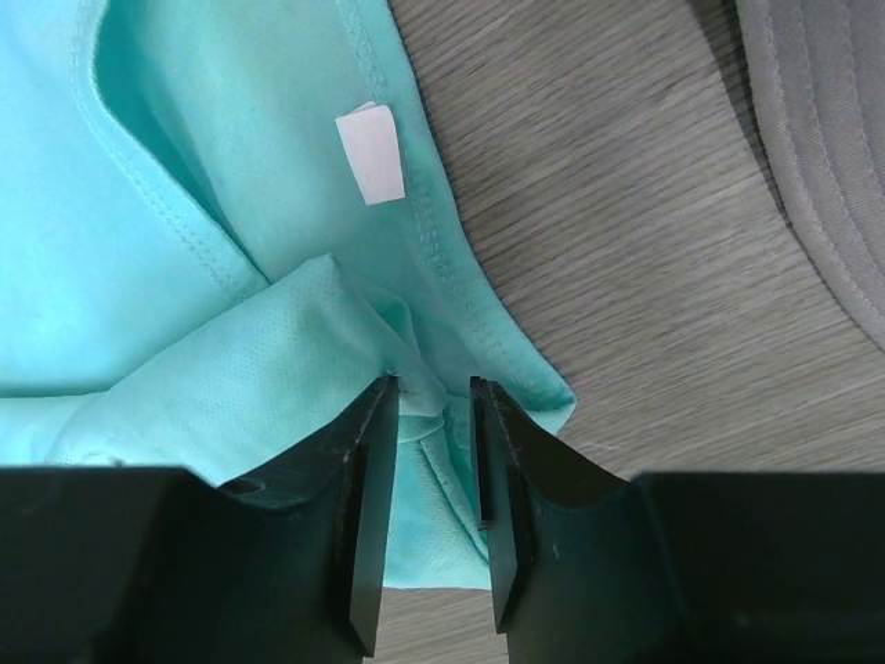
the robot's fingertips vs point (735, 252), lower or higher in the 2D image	Lower.
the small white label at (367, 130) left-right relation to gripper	Left.
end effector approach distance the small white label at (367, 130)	5 centimeters.
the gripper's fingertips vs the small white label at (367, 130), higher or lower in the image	Lower.
